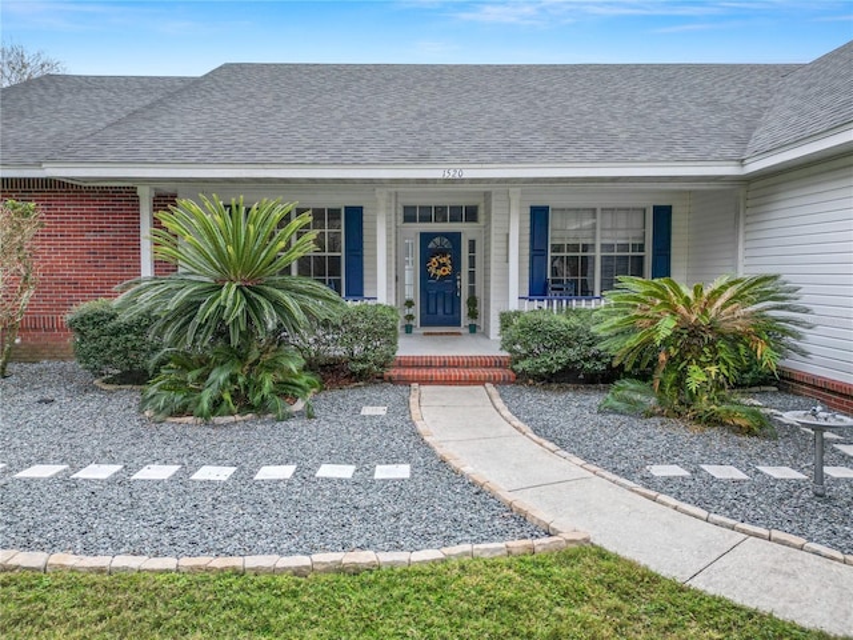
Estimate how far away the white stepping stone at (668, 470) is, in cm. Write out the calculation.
Endpoints: (648, 470), (687, 471)
Actual size: about 30.0 cm
Size in the image = sqrt((687 - 648)^2 + (471 - 470)^2) = 39 px
Focal length: about 570 px
Distance = focal length * actual size / size in the image = 570 * 30.0 / 39 = 438.5 cm
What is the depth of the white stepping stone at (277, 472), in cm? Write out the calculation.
Endpoints: (257, 472), (295, 471)
Actual size: about 28.3 cm
Size in the image = sqrt((295 - 257)^2 + (472 - 471)^2) = 38 px
Distance = focal length * actual size / size in the image = 570 * 28.3 / 38 = 424.5 cm
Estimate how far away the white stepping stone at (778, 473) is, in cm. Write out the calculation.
Endpoints: (756, 466), (807, 478)
Actual size: about 39.8 cm
Size in the image = sqrt((807 - 756)^2 + (478 - 466)^2) = 52 px
Distance = focal length * actual size / size in the image = 570 * 39.8 / 52 = 436.3 cm
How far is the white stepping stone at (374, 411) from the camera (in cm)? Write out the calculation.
Endpoints: (360, 411), (387, 411)
Actual size: about 28.1 cm
Size in the image = 387 - 360 = 27 px
Distance = focal length * actual size / size in the image = 570 * 28.1 / 27 = 593.2 cm
